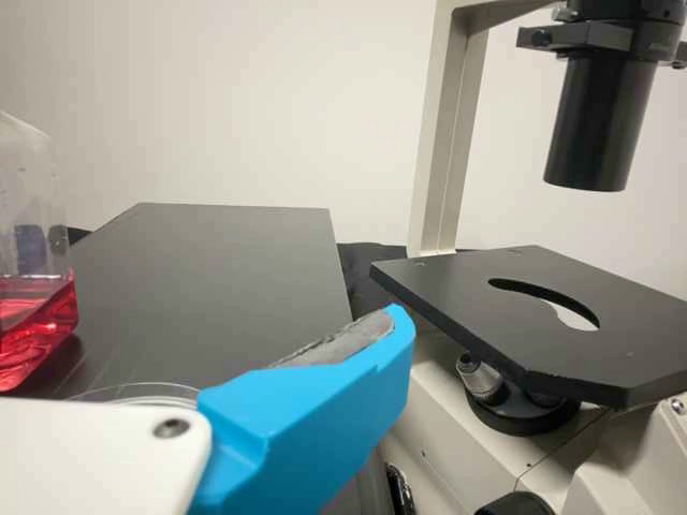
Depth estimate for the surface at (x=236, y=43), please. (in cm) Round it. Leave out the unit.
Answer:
90
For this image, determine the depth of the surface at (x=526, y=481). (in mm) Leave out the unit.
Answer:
273
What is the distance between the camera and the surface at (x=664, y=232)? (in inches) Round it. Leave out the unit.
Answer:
43
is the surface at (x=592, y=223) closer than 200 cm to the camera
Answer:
yes
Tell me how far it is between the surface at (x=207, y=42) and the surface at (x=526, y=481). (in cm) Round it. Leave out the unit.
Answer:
90
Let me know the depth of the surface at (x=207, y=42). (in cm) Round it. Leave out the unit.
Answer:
90
